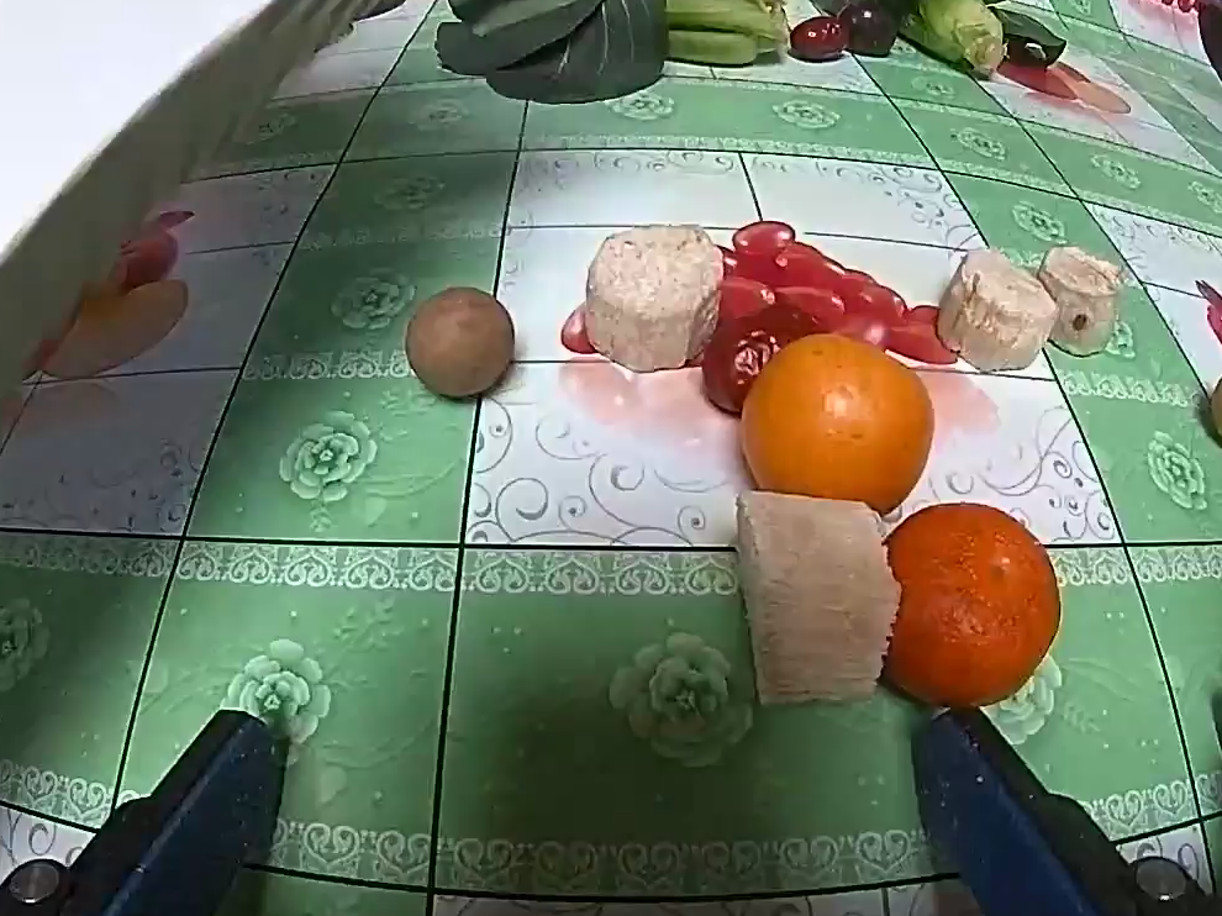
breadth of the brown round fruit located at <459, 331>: 0.022 metres
